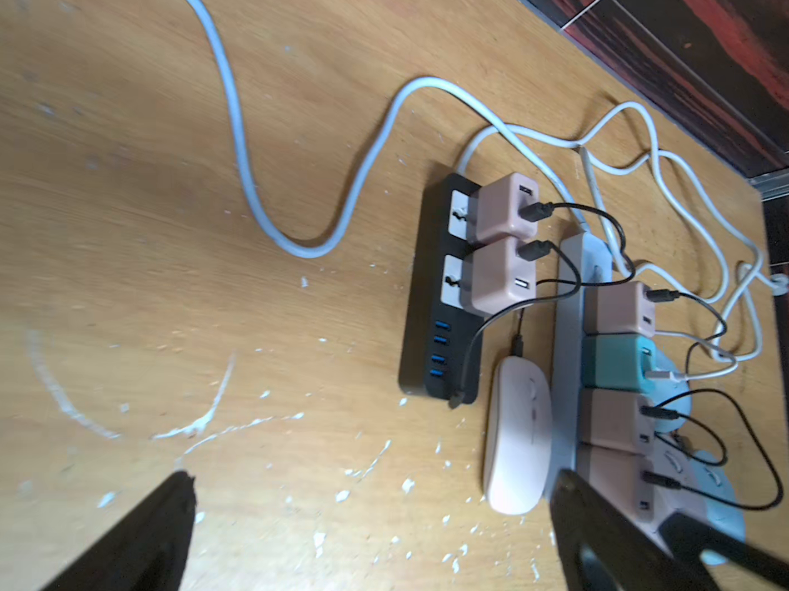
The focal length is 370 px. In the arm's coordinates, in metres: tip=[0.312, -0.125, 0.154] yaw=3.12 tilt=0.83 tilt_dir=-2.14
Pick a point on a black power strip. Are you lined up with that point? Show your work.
Black power strip: at (430, 354)
Spot straight below the gripper: (242, 417)
Offset right in the picture: about 0.113 m
Offset up in the picture: about 0.034 m
Picture right, in the arm's axes = (cos(yaw), sin(yaw)) = (cos(3.12), sin(3.12)) = (-1.000, 0.022)
Picture up, in the arm's axes = (-sin(yaw), cos(yaw)) = (-0.022, -1.000)
Move = offset right * picture right + offset up * picture up = 0.113 * (-1.000, 0.022) + 0.034 * (-0.022, -1.000) = (-0.114, -0.032) m
New position = tip + move = (0.312, -0.125) + (-0.114, -0.032) = (0.198, -0.157) m
Distance to move = sqrt((-0.114)^2 + (-0.032)^2) = 0.118 m
Lined up (within 0.02 m)? 0.118 >= 0.02, so no
